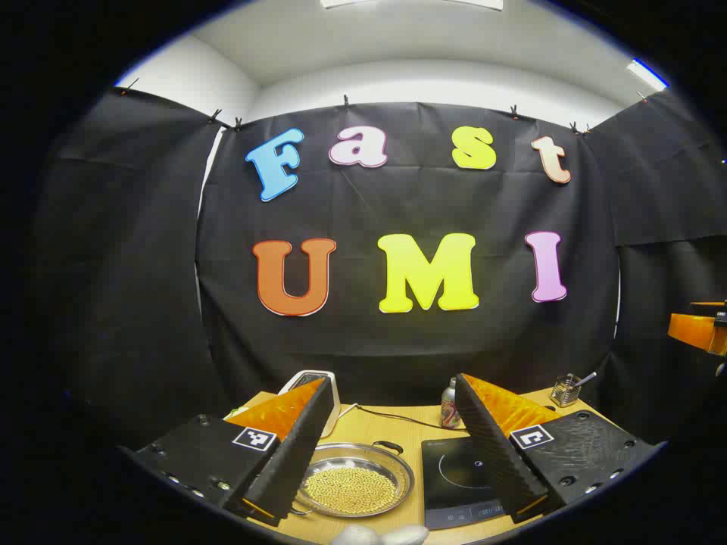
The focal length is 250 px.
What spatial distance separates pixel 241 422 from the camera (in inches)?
2.95

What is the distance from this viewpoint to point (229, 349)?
0.789 metres

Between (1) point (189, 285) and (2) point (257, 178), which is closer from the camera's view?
(1) point (189, 285)

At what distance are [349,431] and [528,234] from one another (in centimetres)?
93.7

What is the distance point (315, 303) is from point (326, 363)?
231 mm

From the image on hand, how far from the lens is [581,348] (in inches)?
22.54

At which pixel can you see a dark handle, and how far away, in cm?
(388, 445), 44.4 cm

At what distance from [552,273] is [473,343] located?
0.410m

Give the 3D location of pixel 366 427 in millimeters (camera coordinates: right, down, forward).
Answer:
(-10, 482, 543)

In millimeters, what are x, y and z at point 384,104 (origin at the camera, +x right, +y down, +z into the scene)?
(58, -871, 851)

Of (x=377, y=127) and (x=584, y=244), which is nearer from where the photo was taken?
(x=584, y=244)

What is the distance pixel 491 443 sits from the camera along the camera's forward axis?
59 mm

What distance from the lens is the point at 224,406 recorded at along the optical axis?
2.337 ft

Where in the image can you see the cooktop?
[454, 481]

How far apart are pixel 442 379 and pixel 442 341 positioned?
15.5 centimetres

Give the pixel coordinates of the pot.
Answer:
(354, 480)

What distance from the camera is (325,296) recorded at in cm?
77.7

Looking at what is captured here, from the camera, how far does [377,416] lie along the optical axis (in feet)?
1.949

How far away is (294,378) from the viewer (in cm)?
59.9
